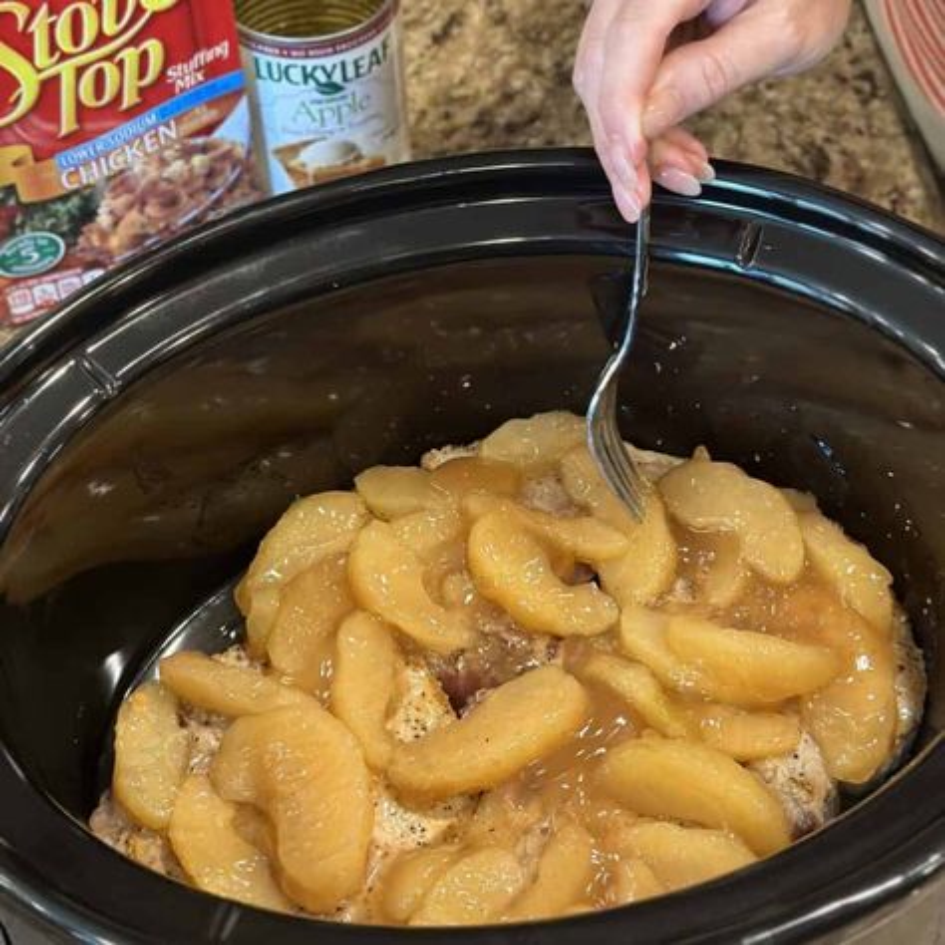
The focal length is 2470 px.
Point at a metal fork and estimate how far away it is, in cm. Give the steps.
Position in the image: (609, 387)
Opposite edges: (613, 491), (644, 208)
Span in pixels = √((644 - 613)² + (491 - 208)²) = 285 px
Real span ≈ 10.5 cm
Distance from the camera = focal length · real span / span in pixels = 2470 · 10.5 / 285 = 91.0 cm
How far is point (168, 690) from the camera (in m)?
0.882
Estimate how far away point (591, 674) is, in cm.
86.2
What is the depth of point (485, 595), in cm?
89.0
